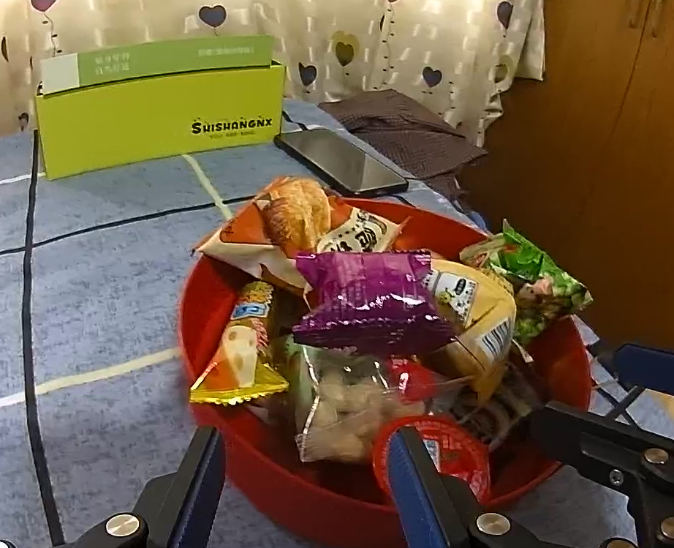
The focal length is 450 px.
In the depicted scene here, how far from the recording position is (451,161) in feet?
2.438

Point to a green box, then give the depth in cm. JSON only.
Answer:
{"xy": [160, 119], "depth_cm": 42.3}

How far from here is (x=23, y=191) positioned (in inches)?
14.44

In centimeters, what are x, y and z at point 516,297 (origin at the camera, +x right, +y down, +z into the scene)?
(10.1, 1.1, 23.9)

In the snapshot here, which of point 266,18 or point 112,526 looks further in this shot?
point 266,18

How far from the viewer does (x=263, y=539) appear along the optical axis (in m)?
0.168

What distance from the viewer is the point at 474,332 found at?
0.631 feet

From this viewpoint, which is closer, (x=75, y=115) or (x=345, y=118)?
(x=75, y=115)

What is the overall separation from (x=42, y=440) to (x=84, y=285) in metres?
0.123

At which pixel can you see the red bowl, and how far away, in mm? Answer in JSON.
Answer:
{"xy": [306, 514], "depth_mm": 153}

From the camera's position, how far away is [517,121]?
1001mm

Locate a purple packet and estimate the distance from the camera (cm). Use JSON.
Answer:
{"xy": [368, 302], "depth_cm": 16.2}

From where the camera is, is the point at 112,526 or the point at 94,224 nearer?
the point at 112,526

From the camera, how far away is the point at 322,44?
0.815 metres

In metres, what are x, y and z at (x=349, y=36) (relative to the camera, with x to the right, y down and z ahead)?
(0.032, -0.483, 0.823)

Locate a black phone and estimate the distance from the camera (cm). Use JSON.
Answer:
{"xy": [343, 163], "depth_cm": 46.4}

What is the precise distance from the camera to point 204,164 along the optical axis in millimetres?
439

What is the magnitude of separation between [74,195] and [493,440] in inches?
15.59

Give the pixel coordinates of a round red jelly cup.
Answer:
(434, 456)

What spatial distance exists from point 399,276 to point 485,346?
0.178 feet

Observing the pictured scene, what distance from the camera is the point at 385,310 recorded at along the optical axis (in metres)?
0.162

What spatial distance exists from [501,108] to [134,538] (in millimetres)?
1136
